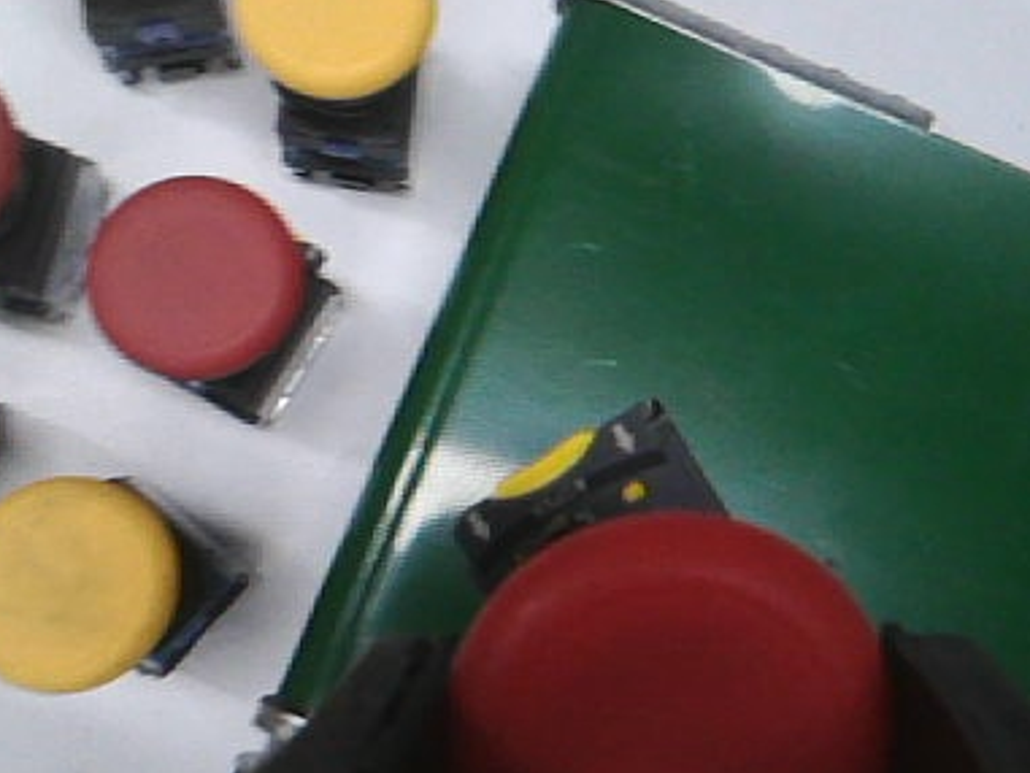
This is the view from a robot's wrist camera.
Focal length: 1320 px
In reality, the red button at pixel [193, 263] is 3.8 centimetres wide.
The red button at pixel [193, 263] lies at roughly 24.7 centimetres from the camera.
